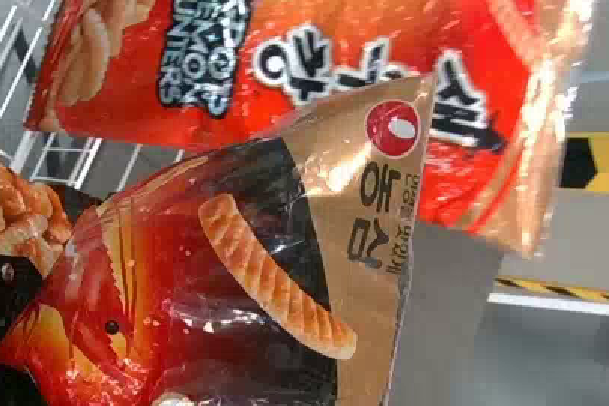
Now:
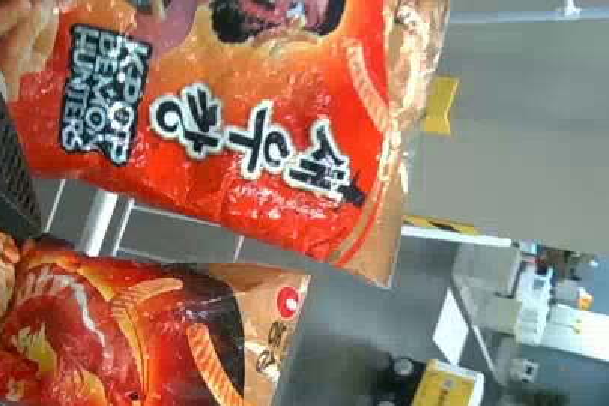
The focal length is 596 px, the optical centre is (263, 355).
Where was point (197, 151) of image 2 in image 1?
[303, 98]
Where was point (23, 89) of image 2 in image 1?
[124, 41]
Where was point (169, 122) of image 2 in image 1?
[272, 68]
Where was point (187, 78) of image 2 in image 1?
[294, 18]
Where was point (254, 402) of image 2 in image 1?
moved
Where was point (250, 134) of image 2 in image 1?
[363, 75]
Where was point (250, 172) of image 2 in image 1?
hidden
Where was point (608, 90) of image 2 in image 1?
out of view
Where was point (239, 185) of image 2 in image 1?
hidden
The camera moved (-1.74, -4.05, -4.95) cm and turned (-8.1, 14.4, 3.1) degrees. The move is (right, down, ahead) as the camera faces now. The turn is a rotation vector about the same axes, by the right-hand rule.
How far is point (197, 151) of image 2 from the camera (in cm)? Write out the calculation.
Same point in image 1: (303, 98)
Lens distortion: small
Corrected for the turn = (303, 98) rotated by (8.1, -14.4, -3.1) degrees = (131, -13)
Disparity in y = -13 - 151 = -164 px
Pixels from centre = -13 - 355 = -368 px
Depth = (focal length * move down - pixels from centre * move ahead) / disparity = (596 * (-4.05) - (-368) * (-4.95)) / (-164) = (-2413.8 - 1821.6) / (-164) = -4235.4 / (-164) = 25.8 cm
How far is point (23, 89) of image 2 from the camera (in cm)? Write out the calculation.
Same point in image 1: (124, 41)
Lens distortion: small
Corrected for the turn = (124, 41) rotated by (8.1, -14.4, -3.1) degrees = (-95, -105)
Disparity in y = -105 - 89 = -194 px
Pixels from centre = -105 - 355 = -460 px
Depth = (focal length * move down - pixels from centre * move ahead) / disparity = (596 * (-4.05) - (-460) * (-4.95)) / (-194) = (-2413.8 - 2277) / (-194) = -4690.8 / (-194) = 24.2 cm
